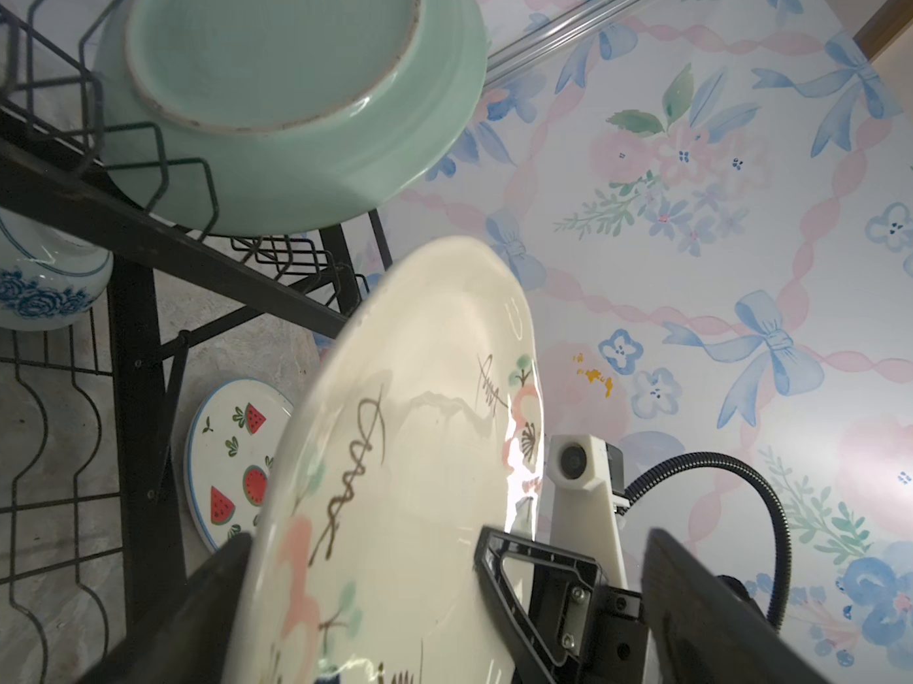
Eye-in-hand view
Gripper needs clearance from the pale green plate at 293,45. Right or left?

right

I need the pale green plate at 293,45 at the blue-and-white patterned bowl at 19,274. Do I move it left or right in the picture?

left

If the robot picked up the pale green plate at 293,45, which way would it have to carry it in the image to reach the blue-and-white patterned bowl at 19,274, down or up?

down

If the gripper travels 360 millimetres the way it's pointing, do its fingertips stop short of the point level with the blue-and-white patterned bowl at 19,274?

No

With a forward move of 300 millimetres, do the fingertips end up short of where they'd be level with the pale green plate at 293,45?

No

